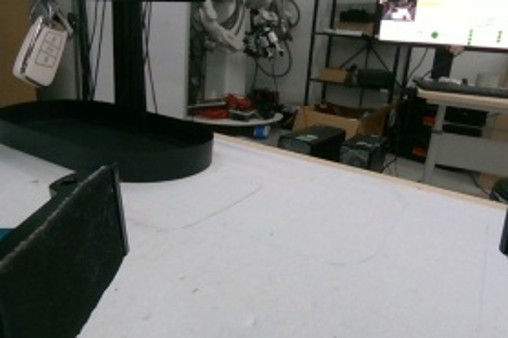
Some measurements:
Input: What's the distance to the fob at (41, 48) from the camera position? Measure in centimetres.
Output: 37.7
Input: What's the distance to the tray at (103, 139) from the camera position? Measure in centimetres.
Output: 50.3
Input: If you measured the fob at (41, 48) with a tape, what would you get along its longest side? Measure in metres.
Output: 0.078
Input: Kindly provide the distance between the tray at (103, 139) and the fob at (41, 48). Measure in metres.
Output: 0.150
